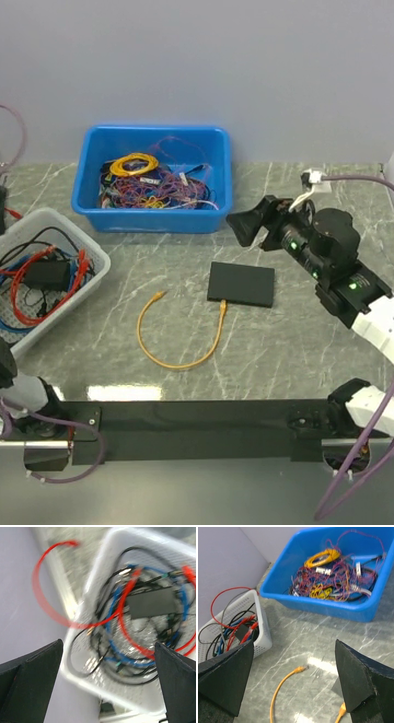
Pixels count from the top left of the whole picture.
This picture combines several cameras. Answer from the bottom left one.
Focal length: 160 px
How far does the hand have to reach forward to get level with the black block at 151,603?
Around 17.9 cm
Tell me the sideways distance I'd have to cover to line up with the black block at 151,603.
8.4 cm to the right
